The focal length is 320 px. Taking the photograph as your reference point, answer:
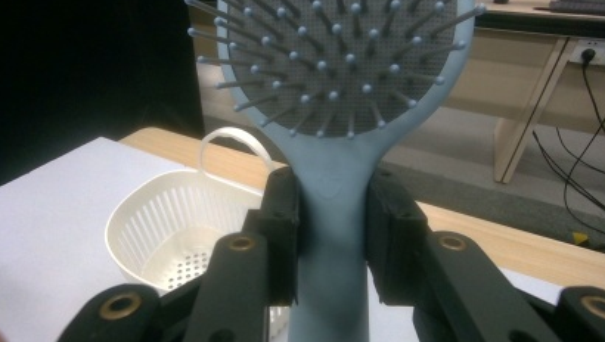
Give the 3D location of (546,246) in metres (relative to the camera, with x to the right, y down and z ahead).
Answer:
(0.308, 0.096, 0.404)

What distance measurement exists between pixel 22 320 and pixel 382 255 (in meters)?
0.372

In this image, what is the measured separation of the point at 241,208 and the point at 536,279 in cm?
31.8

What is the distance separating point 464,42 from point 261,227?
0.064 meters

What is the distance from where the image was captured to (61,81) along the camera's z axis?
106.8cm

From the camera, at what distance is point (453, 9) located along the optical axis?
0.253 feet

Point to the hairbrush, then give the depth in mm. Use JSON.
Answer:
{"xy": [332, 207], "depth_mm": 90}

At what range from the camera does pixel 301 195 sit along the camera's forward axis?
0.302ft

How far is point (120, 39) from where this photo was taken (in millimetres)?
1199

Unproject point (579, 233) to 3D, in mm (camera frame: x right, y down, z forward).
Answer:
(1186, 269, 1374)

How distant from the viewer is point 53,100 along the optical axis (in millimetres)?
1062

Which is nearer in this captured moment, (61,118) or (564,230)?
(61,118)

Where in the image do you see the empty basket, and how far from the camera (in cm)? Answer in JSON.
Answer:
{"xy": [183, 229], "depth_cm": 34.3}

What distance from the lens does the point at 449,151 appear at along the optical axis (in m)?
1.898

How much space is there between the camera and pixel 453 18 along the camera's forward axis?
7.7 cm

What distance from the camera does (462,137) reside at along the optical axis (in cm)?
203.5

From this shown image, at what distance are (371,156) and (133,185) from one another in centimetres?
46.1

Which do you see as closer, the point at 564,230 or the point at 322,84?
the point at 322,84

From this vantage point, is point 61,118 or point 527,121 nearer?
point 61,118
